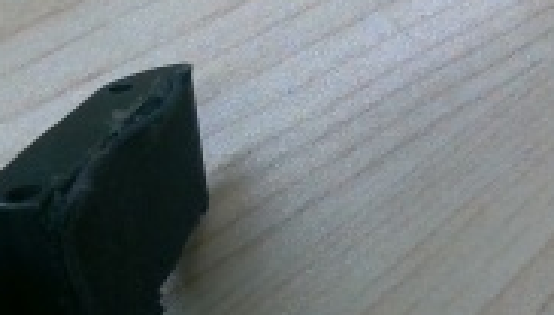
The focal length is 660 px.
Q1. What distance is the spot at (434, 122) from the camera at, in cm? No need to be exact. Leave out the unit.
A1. 10

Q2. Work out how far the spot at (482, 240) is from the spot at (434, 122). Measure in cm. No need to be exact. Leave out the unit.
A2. 2

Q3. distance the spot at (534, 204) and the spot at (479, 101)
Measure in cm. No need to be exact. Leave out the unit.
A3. 2

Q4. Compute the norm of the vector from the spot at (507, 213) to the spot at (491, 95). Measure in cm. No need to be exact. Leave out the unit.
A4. 2

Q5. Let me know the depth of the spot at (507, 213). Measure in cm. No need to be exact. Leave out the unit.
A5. 9

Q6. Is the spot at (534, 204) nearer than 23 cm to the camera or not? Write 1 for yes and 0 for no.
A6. 1

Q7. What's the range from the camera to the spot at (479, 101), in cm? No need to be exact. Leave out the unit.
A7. 10

